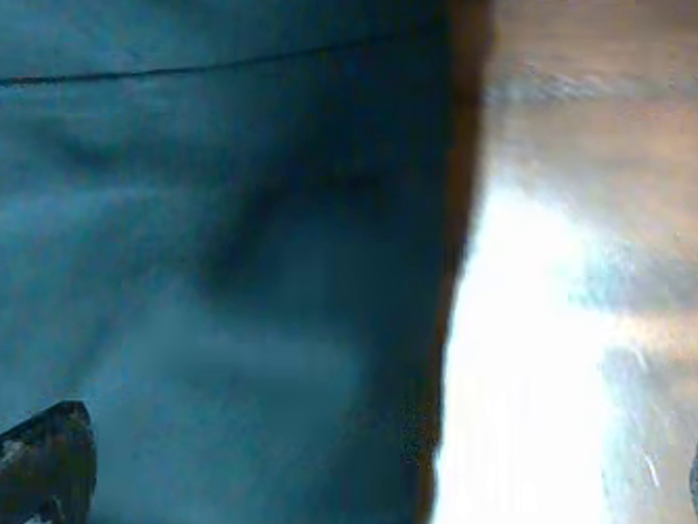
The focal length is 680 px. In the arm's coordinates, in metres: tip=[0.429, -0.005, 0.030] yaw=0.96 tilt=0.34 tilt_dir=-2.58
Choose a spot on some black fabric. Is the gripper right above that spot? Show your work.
Black fabric: pixel (91, 133)
Spot straight below the gripper: (461, 334)
Offset right in the image ≈ -0.061 m
Offset up in the image ≈ 0.039 m
Image right, in the arm's axes = (cos(yaw), sin(yaw)) = (cos(0.96), sin(0.96)) = (0.574, 0.819)
Image up, in the arm's axes = (-sin(yaw), cos(yaw)) = (-0.819, 0.574)
Move = offset right × image right + offset up × image up = -0.061 × (0.574, 0.819) + 0.039 × (-0.819, 0.574) = (-0.067, -0.028) m
Goal = tip + move = (0.429, -0.005) + (-0.067, -0.028) = (0.362, -0.033) m
Distance to move = √((-0.067)² + (-0.028)²) = 0.073 m
Lined up (within 0.02 m)? 0.073 ≥ 0.02, so no
